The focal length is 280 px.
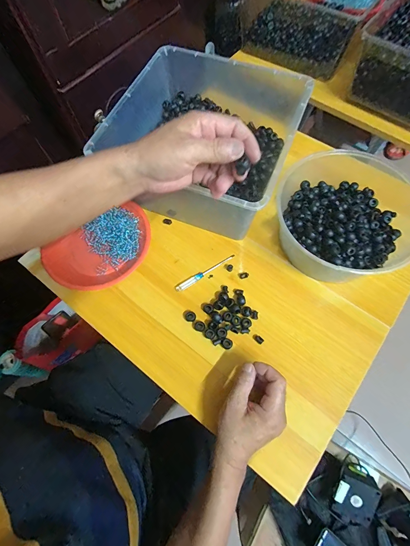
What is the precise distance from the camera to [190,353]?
0.473 meters

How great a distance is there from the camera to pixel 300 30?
29.62 inches

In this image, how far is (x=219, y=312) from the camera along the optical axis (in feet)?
1.583

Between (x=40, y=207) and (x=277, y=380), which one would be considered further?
(x=277, y=380)

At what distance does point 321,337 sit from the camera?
471 mm

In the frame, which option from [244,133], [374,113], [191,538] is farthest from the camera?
[374,113]

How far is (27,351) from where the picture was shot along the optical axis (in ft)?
2.707

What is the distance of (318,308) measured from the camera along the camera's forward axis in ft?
1.611

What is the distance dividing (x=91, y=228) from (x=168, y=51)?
38.5 centimetres

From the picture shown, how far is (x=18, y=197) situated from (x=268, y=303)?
0.392 meters

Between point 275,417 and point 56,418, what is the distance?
0.293 metres

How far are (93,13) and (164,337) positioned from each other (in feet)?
1.728

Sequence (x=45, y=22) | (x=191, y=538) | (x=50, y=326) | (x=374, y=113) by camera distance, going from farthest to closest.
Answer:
(x=50, y=326)
(x=374, y=113)
(x=45, y=22)
(x=191, y=538)

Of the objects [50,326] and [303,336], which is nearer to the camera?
[303,336]

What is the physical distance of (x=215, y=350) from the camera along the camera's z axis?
1.521 feet

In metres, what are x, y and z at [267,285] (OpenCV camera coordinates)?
(0.114, 0.023, 0.508)

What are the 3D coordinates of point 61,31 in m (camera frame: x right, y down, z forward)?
(-0.214, -0.361, 0.420)

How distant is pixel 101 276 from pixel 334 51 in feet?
2.654

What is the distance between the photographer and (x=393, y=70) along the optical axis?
59.1cm

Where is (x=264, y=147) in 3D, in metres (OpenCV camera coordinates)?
(0.123, -0.260, 0.583)

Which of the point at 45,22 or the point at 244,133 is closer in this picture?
the point at 244,133

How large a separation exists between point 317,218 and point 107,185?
0.356 m

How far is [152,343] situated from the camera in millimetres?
497
